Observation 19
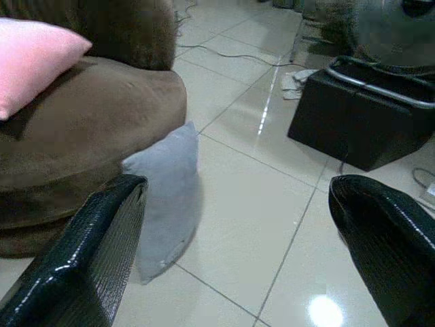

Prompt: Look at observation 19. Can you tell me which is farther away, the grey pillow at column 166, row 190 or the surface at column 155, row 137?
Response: the surface at column 155, row 137

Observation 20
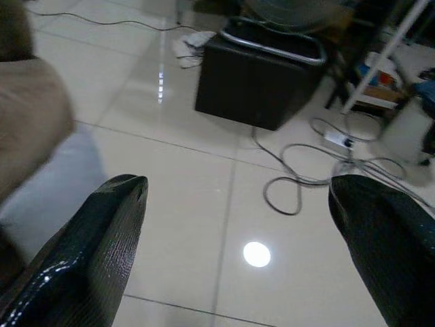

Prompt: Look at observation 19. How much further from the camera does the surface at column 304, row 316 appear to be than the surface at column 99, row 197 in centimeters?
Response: 68.4 centimeters

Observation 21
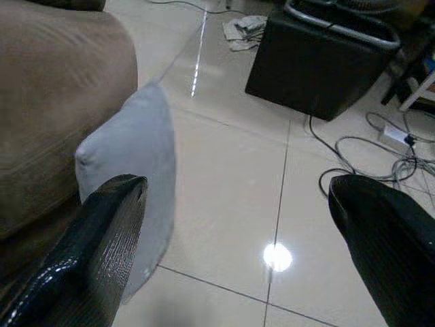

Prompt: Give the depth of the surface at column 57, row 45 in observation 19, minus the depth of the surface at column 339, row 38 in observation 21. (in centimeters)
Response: -20.2 centimeters

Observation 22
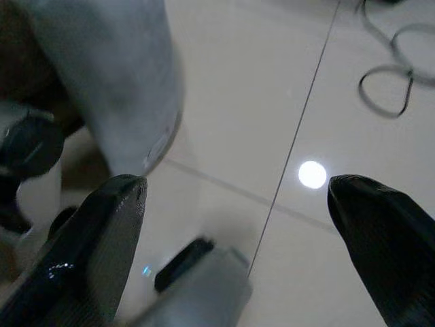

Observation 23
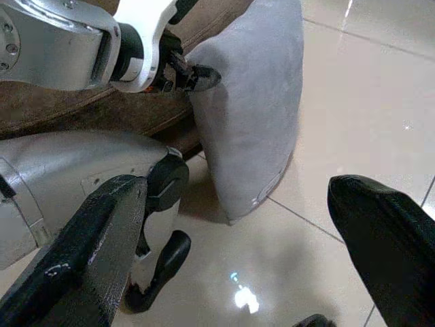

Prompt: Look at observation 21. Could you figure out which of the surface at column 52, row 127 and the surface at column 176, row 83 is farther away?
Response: the surface at column 176, row 83

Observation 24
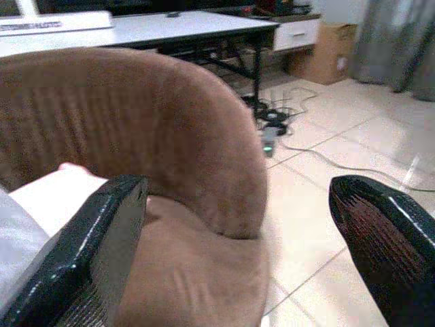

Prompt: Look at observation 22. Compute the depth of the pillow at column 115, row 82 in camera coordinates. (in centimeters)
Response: 39.5 centimeters

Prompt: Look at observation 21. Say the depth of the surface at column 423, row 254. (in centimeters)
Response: 6.1 centimeters

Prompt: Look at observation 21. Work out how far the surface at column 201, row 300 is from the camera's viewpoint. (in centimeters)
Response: 63.6 centimeters

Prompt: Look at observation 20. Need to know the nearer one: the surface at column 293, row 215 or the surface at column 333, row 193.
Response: the surface at column 333, row 193

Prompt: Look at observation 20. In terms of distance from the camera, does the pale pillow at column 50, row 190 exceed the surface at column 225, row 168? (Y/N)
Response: N

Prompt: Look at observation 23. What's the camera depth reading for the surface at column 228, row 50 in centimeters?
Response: 34.5 centimeters

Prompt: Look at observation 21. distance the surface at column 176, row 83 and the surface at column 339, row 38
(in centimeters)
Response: 59.9 centimeters

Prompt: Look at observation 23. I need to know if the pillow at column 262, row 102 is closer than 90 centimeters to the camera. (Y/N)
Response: Y

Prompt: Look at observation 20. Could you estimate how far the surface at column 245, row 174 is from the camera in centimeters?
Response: 102.2 centimeters

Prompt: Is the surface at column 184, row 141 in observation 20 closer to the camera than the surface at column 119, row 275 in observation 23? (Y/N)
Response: N

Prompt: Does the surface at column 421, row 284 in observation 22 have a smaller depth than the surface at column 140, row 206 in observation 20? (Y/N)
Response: Y

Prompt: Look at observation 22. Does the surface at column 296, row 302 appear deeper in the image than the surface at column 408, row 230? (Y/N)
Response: Y

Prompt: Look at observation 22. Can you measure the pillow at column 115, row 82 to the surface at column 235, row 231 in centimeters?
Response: 39.0 centimeters

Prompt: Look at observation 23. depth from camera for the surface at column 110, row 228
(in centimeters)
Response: 6.9 centimeters

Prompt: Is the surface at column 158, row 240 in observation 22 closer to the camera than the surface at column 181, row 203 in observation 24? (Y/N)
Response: Y

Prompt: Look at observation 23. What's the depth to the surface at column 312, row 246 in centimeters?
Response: 59.0 centimeters

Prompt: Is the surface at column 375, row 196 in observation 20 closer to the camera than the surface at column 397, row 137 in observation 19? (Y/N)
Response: Y

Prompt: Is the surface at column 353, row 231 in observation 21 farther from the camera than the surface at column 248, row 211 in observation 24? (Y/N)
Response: N

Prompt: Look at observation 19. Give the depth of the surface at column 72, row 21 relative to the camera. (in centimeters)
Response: 85.9 centimeters

